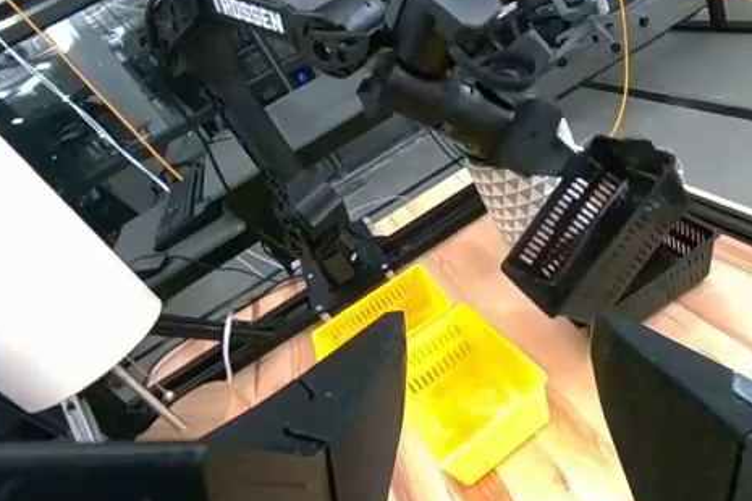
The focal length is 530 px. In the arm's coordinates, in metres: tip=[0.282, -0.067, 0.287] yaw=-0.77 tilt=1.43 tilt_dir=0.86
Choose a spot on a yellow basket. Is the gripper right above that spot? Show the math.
Yellow basket: pixel (485, 388)
Where the gripper would land: below the picture
Error right in the picture ≈ -0.107 m
Error up in the picture ≈ 0.288 m
Picture right, in the arm's axes = (cos(yaw), sin(yaw)) = (cos(-0.77), sin(-0.77)) = (0.718, -0.696)
Picture up, in the arm's axes = (-sin(yaw), cos(yaw)) = (0.696, 0.718)
Move = error right × picture right + error up × picture up = -0.107 × (0.718, -0.696) + 0.288 × (0.696, 0.718) = (0.124, 0.281) m
New position = tip + move = (0.282, -0.067) + (0.124, 0.281) = (0.406, 0.214) m
Distance to move = √(0.124² + 0.281²) = 0.307 m
Lined up (within 0.02 m)? 0.307 ≥ 0.02, so no
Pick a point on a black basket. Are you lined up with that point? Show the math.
Black basket: pixel (676, 270)
Where the gripper would land: below the picture
Error right in the picture ≈ 0.097 m
Error up in the picture ≈ 0.315 m
Picture right, in the arm's axes = (cos(yaw), sin(yaw)) = (cos(-0.77), sin(-0.77)) = (0.718, -0.696)
Picture up, in the arm's axes = (-sin(yaw), cos(yaw)) = (0.696, 0.718)
Move = error right × picture right + error up × picture up = 0.097 × (0.718, -0.696) + 0.315 × (0.696, 0.718) = (0.289, 0.159) m
New position = tip + move = (0.282, -0.067) + (0.289, 0.159) = (0.571, 0.092) m
Distance to move = √(0.289² + 0.159²) = 0.330 m
Lined up (within 0.02 m)? 0.330 ≥ 0.02, so no
